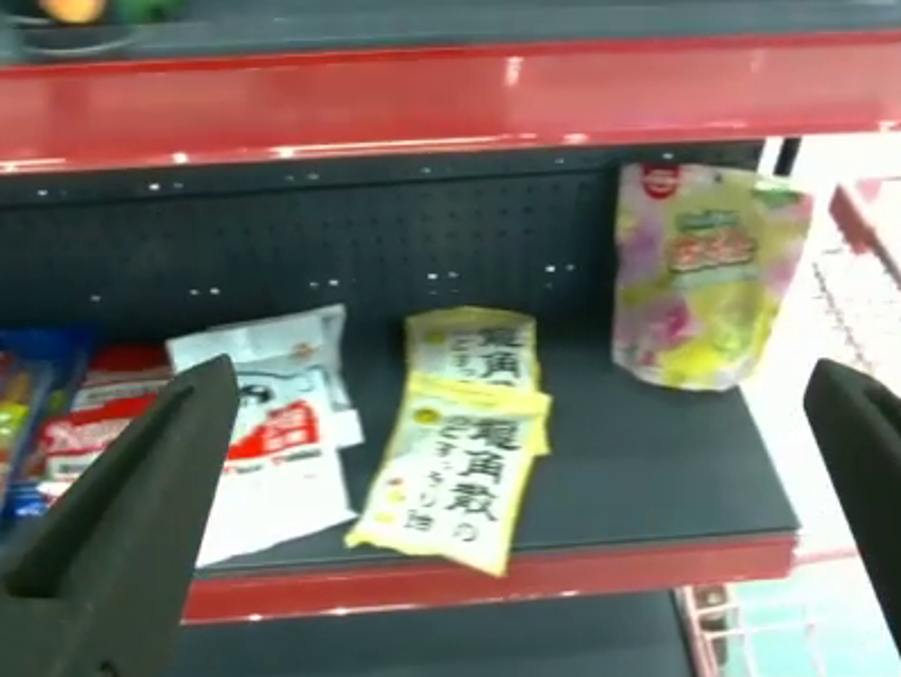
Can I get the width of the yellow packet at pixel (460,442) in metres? 0.125 m
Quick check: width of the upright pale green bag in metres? 0.158 m
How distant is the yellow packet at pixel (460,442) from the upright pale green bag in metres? 0.268 m
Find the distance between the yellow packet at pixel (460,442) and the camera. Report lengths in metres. 0.663 m
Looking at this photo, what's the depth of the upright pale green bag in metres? 0.670 m
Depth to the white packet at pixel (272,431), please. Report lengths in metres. 0.652 m
